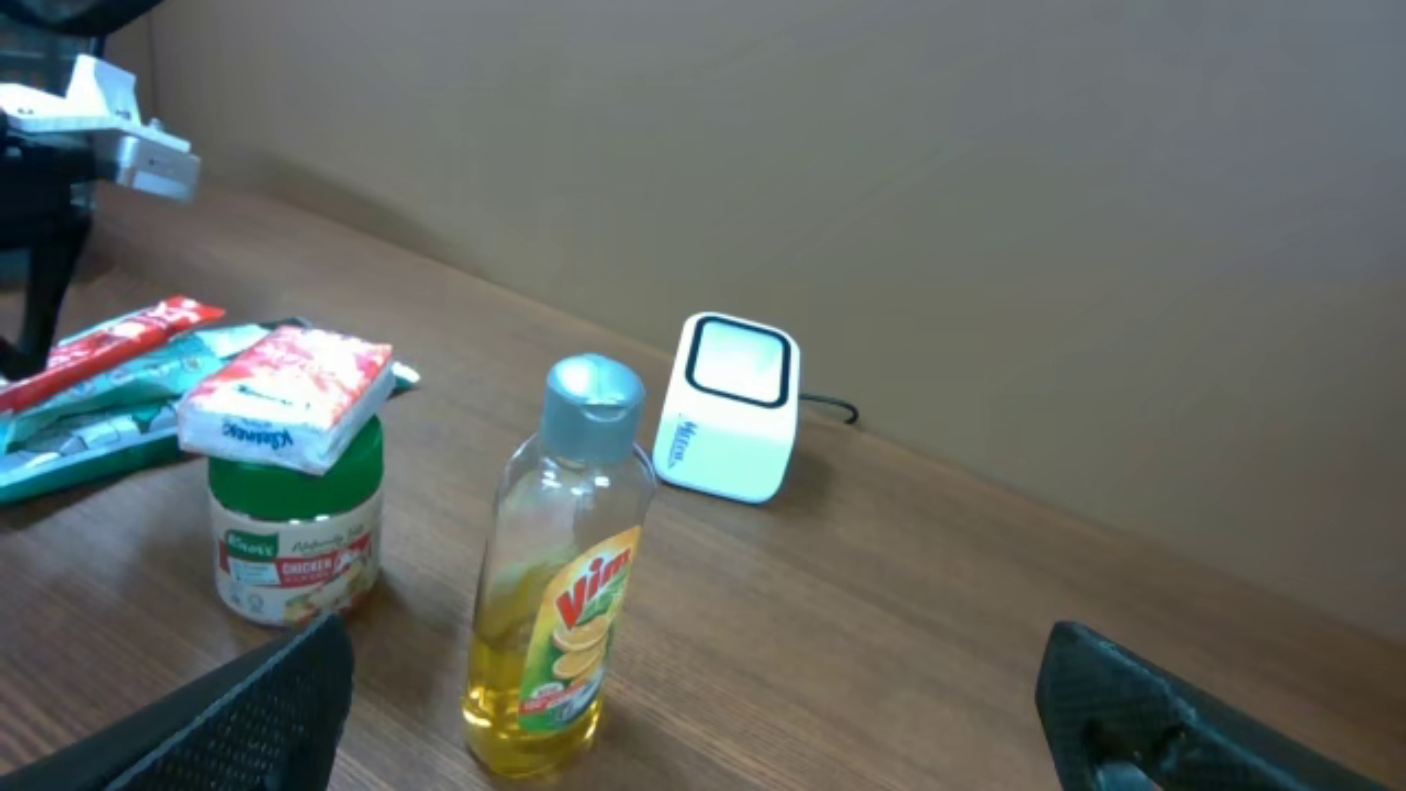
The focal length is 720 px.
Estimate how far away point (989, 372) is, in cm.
57.9
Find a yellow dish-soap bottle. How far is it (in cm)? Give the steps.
Position in the image: (578, 475)
Opposite edges: (488, 549), (626, 584)
Size in the image = sqrt((626 - 488)^2 + (584 - 549)^2) = 142 px
Physical size: about 4.9 cm
Distance from the camera = focal length * physical size / size in the image = 720 * 4.9 / 142 = 24.8 cm
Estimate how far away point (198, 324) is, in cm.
42.5
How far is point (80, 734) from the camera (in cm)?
24.8
